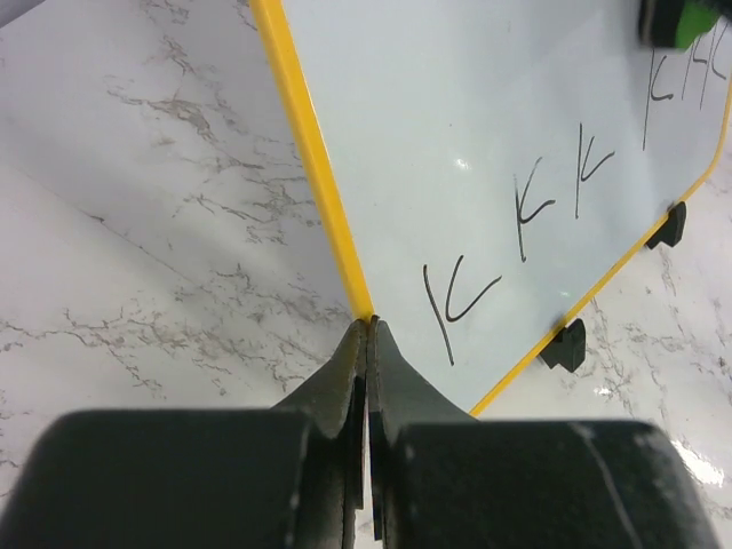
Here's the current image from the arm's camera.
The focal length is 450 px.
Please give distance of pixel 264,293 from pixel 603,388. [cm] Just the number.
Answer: 21.8
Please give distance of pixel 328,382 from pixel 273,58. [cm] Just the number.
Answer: 7.4
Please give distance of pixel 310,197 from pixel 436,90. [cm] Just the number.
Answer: 11.7
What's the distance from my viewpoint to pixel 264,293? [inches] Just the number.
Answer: 8.6
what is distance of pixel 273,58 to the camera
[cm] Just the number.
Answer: 10.2
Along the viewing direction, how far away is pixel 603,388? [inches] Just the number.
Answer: 11.1
